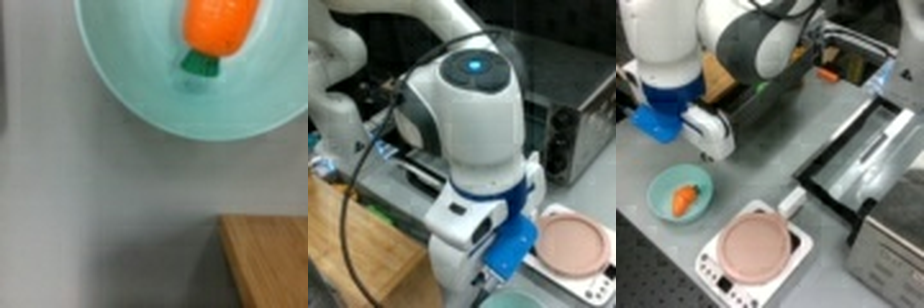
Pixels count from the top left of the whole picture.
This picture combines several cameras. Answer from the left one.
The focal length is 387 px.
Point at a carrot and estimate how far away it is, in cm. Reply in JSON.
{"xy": [219, 21], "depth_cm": 18.3}
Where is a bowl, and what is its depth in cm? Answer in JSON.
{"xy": [147, 96], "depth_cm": 19.8}
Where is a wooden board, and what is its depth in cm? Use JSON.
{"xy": [270, 257], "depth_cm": 21.8}
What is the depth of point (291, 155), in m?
0.250
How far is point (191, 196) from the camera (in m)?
0.255
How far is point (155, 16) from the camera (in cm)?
21.2
